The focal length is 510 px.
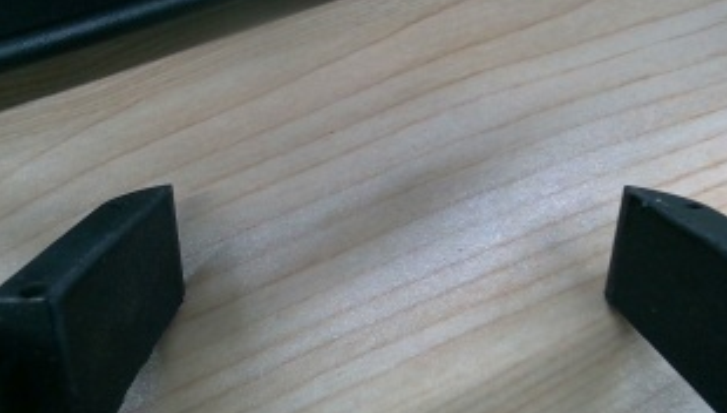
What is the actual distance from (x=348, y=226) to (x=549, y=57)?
7.0cm

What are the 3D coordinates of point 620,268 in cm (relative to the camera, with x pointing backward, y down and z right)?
(-9.0, 1.1, 4.4)

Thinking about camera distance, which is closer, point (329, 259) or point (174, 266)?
point (174, 266)

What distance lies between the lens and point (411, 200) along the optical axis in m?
0.116

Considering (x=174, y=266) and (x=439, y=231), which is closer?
(x=174, y=266)

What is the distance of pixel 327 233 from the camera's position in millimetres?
112

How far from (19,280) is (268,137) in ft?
0.219

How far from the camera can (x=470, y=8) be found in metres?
0.138

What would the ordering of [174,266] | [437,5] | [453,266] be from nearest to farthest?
[174,266]
[453,266]
[437,5]

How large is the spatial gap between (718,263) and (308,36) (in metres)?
0.103

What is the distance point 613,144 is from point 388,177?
0.179ft

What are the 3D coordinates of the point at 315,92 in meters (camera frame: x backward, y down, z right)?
(-0.126, -0.028, -0.012)

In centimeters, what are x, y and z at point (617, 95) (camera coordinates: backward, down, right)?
(-12.8, -2.8, 6.4)

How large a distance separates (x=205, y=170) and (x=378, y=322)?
5.3cm

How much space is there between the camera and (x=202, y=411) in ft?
0.324

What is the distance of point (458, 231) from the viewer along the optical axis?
0.113m

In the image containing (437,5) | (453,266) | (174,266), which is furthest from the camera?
(437,5)

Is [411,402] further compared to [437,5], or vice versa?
[437,5]

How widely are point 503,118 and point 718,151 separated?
5.1 cm

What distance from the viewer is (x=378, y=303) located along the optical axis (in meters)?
0.107

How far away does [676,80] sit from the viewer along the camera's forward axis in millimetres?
131

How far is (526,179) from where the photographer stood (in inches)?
4.66

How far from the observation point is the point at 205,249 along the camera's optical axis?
0.361 ft
